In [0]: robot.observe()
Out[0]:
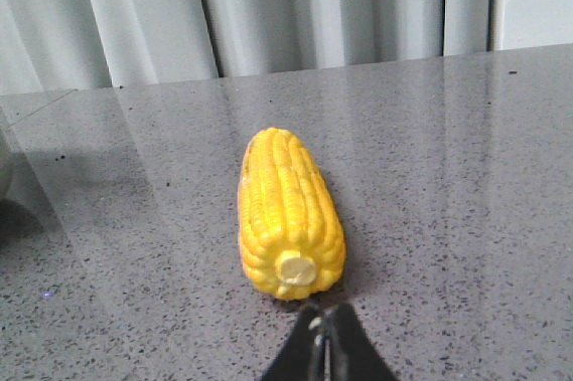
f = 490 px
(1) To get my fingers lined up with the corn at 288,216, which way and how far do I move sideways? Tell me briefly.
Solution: Around 1.6 centimetres to the left.
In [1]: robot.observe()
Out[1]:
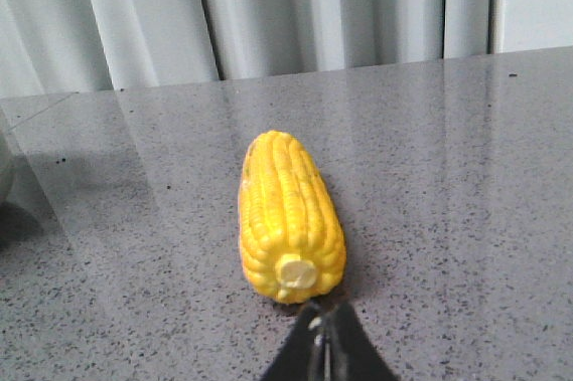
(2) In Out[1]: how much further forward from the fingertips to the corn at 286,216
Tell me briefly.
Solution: 10.9 centimetres more.
